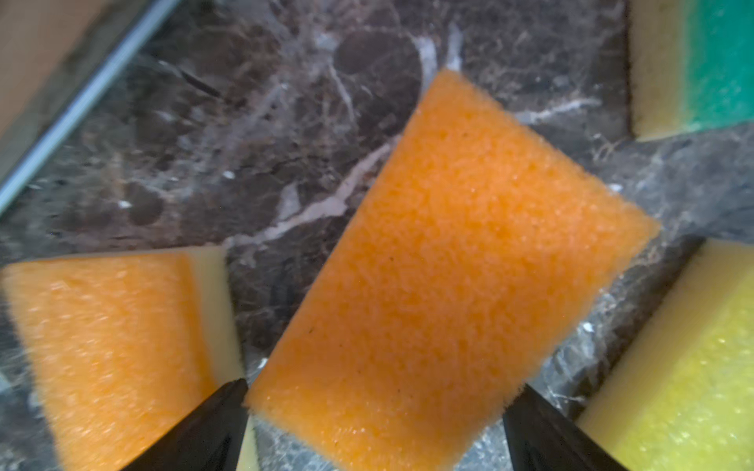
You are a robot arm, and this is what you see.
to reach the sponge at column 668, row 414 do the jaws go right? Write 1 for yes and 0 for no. 1
